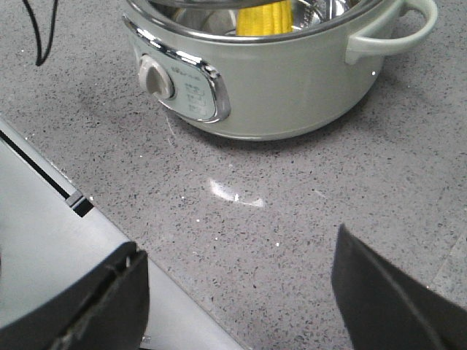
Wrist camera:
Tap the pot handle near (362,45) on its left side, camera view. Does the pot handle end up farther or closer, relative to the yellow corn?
Farther

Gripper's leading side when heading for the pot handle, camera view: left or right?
Right

